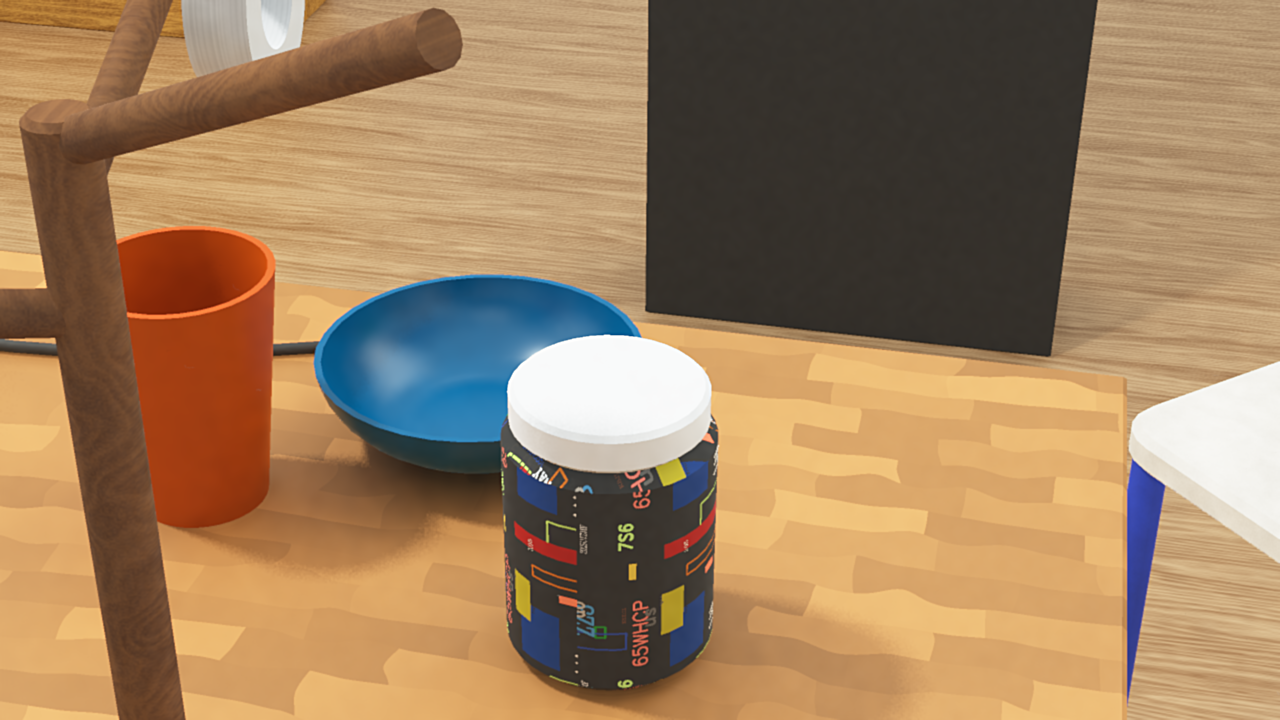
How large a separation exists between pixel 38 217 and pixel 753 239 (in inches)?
80.06

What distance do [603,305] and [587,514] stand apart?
22.8cm

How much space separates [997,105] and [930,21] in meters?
0.131

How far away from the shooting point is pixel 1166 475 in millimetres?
1465

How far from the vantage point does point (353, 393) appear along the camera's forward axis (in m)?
0.848

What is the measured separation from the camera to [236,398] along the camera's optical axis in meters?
0.761

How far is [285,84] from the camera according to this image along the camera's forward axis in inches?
16.11

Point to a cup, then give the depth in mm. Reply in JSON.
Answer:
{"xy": [202, 367], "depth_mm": 743}

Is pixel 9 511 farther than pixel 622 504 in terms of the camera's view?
Yes

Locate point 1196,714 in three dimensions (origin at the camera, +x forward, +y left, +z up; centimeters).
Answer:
(190.2, -54.1, -34.5)

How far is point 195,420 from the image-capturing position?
75.6 centimetres

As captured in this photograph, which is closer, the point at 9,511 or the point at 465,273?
the point at 9,511

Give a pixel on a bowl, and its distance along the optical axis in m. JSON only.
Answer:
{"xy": [449, 361], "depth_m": 0.887}

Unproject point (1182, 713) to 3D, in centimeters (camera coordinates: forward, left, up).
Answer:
(190.3, -52.8, -34.4)

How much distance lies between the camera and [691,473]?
2.179ft

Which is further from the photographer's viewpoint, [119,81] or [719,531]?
[719,531]

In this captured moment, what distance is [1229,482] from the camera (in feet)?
4.685

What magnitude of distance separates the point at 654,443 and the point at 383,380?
247 millimetres

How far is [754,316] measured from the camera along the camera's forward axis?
8.354 ft
